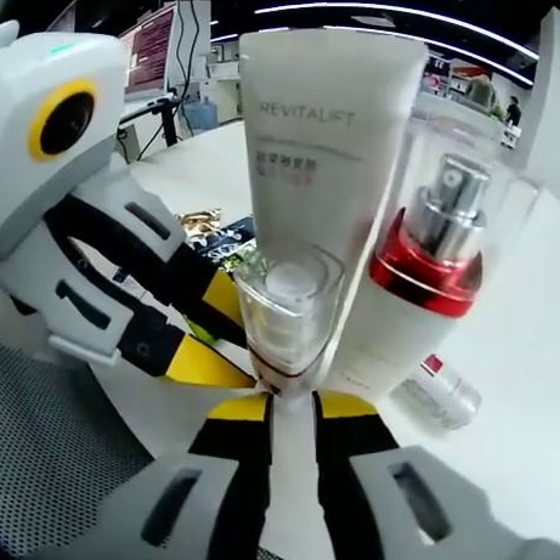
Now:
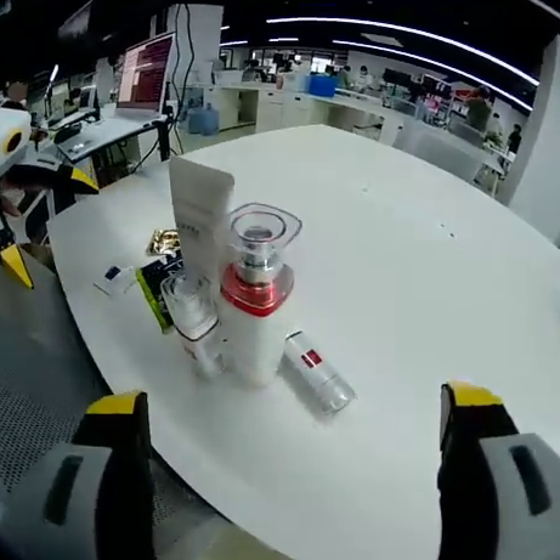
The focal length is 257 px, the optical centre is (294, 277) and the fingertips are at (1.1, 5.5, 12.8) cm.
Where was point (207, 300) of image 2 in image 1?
[333, 300]
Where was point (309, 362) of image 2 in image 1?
[428, 370]
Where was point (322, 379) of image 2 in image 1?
[446, 389]
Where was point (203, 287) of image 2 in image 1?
[332, 274]
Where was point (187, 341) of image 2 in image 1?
[270, 372]
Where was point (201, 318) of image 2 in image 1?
[314, 336]
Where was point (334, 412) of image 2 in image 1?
[458, 427]
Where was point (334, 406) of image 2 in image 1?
[463, 420]
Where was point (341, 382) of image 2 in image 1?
[469, 389]
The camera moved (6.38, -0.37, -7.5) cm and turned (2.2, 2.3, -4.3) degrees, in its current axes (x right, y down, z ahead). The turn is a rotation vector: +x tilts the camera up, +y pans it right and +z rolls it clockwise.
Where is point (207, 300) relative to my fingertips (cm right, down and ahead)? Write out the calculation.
Same point in image 1: (333, 300)
Lens distortion: small
Without the rotation = (333, 300) rotated by (-2.2, -2.3, 4.3) degrees = (320, 312)
Parallax in x = 320 - 207 = 113 px
Pixels from centre = 320 - 294 = 26 px
Depth = (focal length * move right - pixels from centre * move ahead) / parallax = (257 * 6.38 - 26 * (-7.5)) / 113 = (1639.66 - (-195)) / 113 = 1834.66 / 113 = 16.2 cm
Right of the camera ~ -5.8 cm
Down from the camera ~ 1.5 cm
Offset = (right, down, depth) - fingertips = (-5.8, 1.5, 16.2) - (1.1, 5.5, 12.8) = (-6.9, -4.0, 3.4) cm
Between the fingers? no
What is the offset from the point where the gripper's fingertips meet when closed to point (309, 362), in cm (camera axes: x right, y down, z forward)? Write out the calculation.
Same point in image 1: (428, 370)
Lens distortion: too large to triangulate
Estimated depth ~ 21.8 cm
Right of the camera ~ 1.3 cm
Down from the camera ~ 7.5 cm
Offset = (right, down, depth) - fingertips = (1.3, 7.5, 21.8) - (1.1, 5.5, 12.8) = (0.2, 2.0, 9.0) cm
Between the fingers? no
